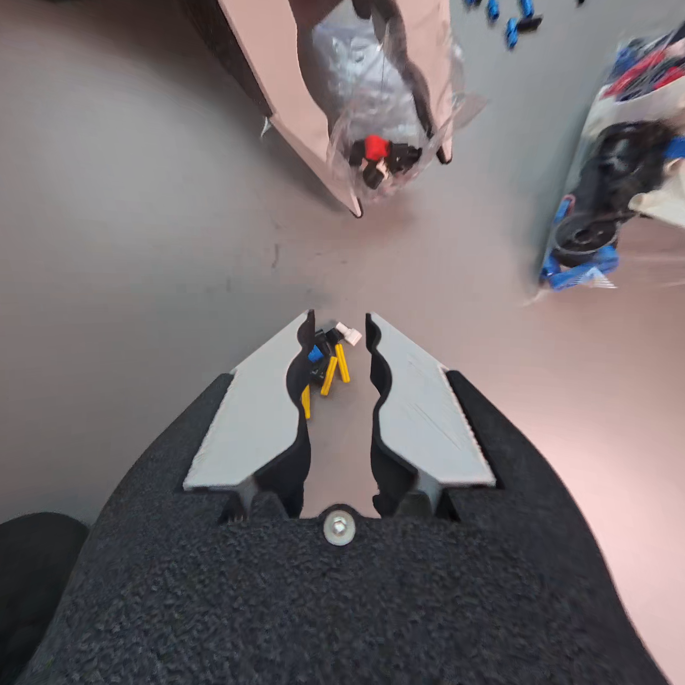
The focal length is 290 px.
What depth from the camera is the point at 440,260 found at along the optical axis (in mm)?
182

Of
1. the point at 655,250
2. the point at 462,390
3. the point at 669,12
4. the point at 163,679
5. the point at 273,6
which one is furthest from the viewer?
the point at 669,12

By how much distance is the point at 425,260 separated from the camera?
18.2 centimetres

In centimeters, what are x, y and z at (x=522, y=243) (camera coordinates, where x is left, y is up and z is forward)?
(-11.6, 6.4, 18.5)

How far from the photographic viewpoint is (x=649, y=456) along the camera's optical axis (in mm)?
173

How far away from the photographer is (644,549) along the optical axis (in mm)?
168

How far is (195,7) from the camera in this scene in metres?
0.111

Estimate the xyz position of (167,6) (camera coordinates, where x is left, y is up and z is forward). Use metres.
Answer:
(0.118, 0.226, 0.193)

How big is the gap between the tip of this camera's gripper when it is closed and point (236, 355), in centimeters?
7.0

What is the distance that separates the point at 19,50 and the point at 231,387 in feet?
0.942

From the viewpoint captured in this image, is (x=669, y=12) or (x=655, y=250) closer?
(x=655, y=250)

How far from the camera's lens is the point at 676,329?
0.595 ft

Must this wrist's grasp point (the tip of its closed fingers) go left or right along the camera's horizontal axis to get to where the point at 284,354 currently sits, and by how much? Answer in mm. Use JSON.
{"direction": "left", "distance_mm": 21}

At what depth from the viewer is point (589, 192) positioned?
16.0cm

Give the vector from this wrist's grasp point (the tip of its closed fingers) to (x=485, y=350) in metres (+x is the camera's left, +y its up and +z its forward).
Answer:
(-0.088, -0.020, 0.025)

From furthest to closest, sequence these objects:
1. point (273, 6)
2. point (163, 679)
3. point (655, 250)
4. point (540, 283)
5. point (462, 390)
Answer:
point (540, 283) > point (655, 250) > point (273, 6) > point (462, 390) > point (163, 679)

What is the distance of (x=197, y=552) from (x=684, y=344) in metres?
0.276

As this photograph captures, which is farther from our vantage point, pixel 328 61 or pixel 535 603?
pixel 328 61

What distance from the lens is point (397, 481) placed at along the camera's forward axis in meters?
0.071

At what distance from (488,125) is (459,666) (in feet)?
0.842

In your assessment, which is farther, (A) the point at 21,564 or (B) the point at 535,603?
(A) the point at 21,564

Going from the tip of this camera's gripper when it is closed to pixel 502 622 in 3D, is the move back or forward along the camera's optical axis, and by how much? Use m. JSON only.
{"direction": "back", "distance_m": 0.111}

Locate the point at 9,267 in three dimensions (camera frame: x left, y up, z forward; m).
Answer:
(0.201, 0.045, 0.174)

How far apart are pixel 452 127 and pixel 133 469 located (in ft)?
0.536

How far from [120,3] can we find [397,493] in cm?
33.4

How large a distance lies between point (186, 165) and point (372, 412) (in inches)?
7.70

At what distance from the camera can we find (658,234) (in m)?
0.138
